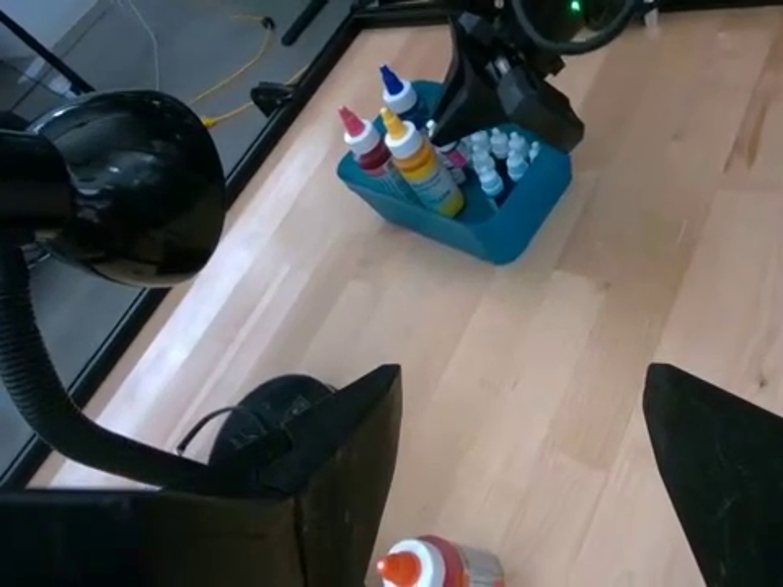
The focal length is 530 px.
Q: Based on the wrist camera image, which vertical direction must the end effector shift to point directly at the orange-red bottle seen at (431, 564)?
Down.

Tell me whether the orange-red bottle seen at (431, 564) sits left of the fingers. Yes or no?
Yes.

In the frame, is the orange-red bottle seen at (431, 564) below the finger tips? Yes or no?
Yes.

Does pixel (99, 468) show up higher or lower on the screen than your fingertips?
Lower.

